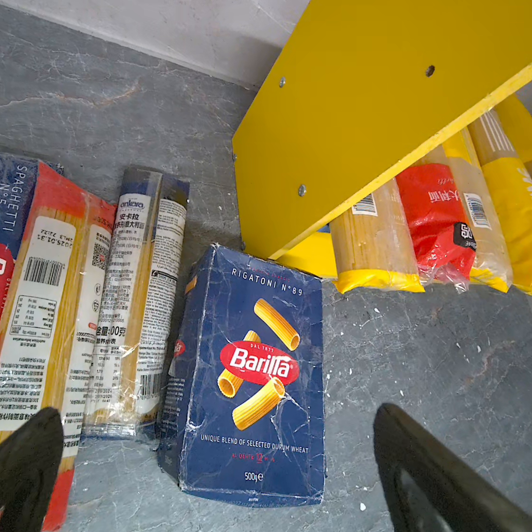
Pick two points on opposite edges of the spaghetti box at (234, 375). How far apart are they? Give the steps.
True size ~ 14.0 cm
Edges: (169, 369), (322, 384)
Size in the image = sqrt((322 - 169)**2 + (384 - 369)**2) = 154 px
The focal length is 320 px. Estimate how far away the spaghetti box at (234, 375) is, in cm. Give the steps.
Distance from the camera = focal length * true size / size in the image = 320 * 14.0 / 154 = 29.1 cm
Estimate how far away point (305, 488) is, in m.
0.251
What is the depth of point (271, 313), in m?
0.313
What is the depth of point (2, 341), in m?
0.249
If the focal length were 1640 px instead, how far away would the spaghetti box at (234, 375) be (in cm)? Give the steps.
Distance from the camera = focal length * true size / size in the image = 1640 * 14.0 / 154 = 149.1 cm
